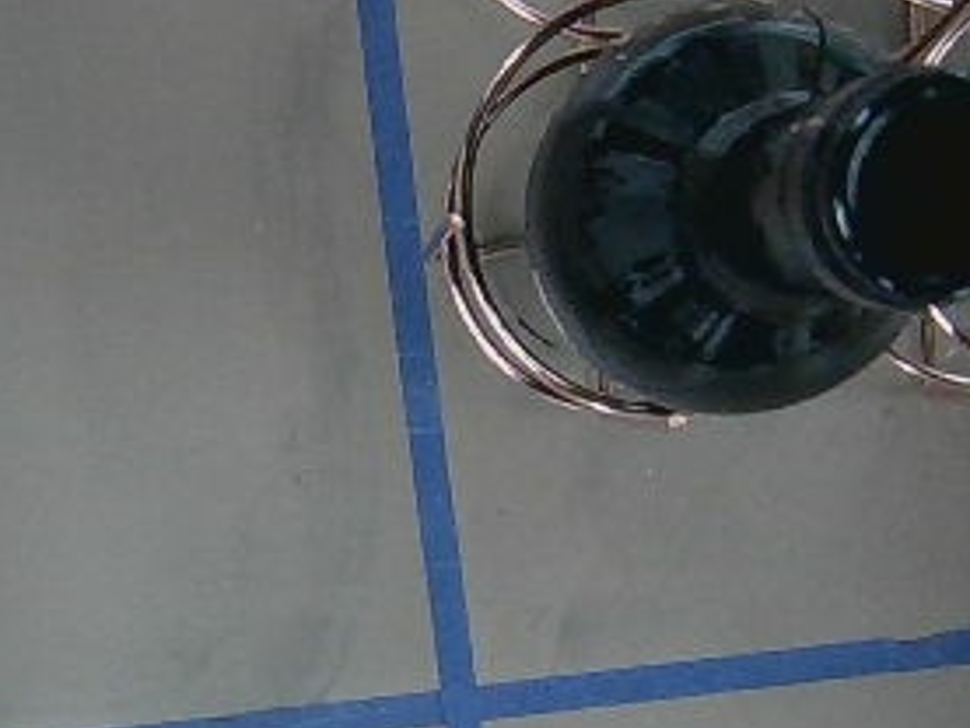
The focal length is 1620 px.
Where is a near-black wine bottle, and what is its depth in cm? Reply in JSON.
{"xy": [758, 194], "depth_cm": 21.8}
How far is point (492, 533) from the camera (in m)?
0.44
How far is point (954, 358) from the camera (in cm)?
43.4
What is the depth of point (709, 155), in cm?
24.5
